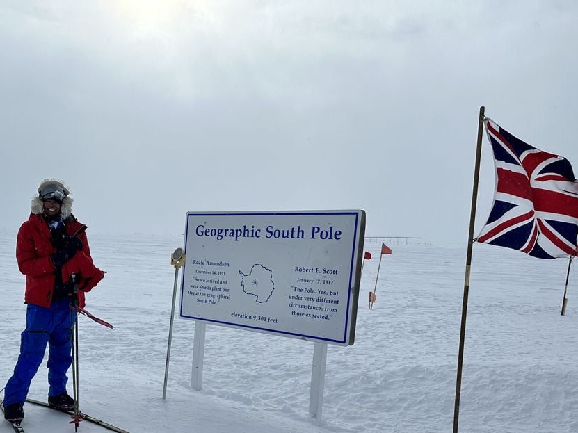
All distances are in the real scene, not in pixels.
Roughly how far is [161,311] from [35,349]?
738cm

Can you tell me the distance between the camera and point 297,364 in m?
6.85

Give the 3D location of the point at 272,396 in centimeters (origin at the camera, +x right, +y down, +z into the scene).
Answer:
(-20, 211, 562)

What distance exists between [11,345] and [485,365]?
6.76 metres

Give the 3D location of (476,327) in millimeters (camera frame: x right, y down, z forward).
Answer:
(4122, 2431, 10647)

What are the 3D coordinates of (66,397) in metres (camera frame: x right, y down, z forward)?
(-1.91, 1.55, 4.09)

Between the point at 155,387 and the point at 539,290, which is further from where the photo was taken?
the point at 539,290

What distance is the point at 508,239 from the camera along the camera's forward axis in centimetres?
433

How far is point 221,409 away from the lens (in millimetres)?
4695

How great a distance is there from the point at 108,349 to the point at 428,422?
4.65 metres

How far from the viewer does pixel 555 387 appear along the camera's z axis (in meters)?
5.97

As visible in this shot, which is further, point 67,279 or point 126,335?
point 126,335

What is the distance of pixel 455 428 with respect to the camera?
3.94 metres

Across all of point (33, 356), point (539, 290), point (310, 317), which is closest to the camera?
point (33, 356)

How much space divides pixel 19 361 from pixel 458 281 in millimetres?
21025

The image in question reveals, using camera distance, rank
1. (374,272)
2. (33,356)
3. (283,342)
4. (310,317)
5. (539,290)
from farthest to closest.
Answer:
1. (374,272)
2. (539,290)
3. (283,342)
4. (310,317)
5. (33,356)

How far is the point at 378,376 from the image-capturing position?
6.30 meters

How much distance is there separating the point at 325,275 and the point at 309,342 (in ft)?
13.1

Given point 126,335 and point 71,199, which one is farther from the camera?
point 126,335

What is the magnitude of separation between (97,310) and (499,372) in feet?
27.2

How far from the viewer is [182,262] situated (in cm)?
479

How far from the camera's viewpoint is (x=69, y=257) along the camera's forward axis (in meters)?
3.73

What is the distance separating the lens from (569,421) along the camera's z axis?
5.36m
